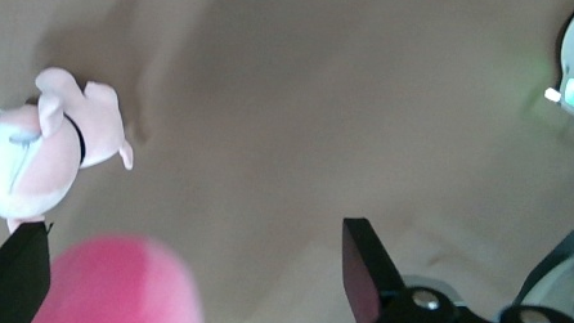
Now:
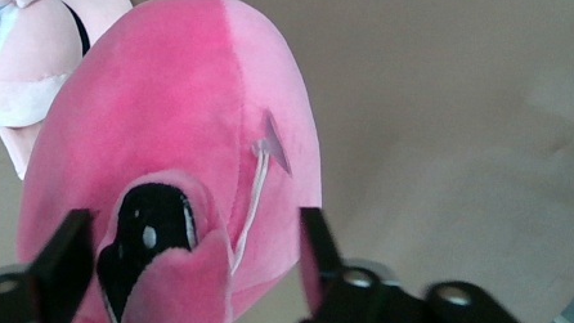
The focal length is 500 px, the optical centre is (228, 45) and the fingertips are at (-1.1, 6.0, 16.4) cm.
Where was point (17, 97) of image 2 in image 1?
[30, 203]
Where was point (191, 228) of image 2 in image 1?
out of view
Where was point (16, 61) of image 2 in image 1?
[34, 179]
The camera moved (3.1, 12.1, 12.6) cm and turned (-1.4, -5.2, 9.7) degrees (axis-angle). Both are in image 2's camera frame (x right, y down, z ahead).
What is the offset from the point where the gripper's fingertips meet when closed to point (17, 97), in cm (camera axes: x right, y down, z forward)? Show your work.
Match in image 1: (30, 203)
Lens distortion: small
Without the rotation = (30, 203) rotated by (1.4, 5.2, -9.7) degrees = (109, 212)
Disparity in y = 212 − 97 = 115 px
Pixels from centre = 212 − 45 = 167 px
Depth = (focal length × move down − pixels from centre × move ahead) ÷ disparity = (500 × 12.1 − 167 × 12.6) ÷ 115 = (6050 − 2104.2) ÷ 115 = 3945.8 ÷ 115 = 34.3 cm
Right of the camera = (x − centre x) × depth ÷ focal length = (17 − 228) × 34.3 ÷ 500 = -14.5 cm
Down from the camera = (y − centre y) × depth ÷ focal length = (97 − 45) × 34.3 ÷ 500 = 3.6 cm
Offset = (right, down, depth) − fingertips = (-14.5, 3.6, 34.3) − (-1.1, 6.0, 16.4) = (-13.4, -2.4, 17.9) cm
Between the fingers? no
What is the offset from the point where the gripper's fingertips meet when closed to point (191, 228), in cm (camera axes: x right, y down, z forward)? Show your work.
Match in image 1: out of view, so can't triangulate
Estimated depth ≈ 13.4 cm
Right of the camera = (x − centre x) × depth ÷ focal length = (191 − 228) × 13.4 ÷ 500 = -1.0 cm
Down from the camera = (y − centre y) × depth ÷ focal length = (228 − 45) × 13.4 ÷ 500 = 4.9 cm
Offset = (right, down, depth) − fingertips = (-1.0, 4.9, 13.4) − (-1.1, 6.0, 16.4) = (0.1, -1.1, -3.0) cm
Between the fingers? maybe
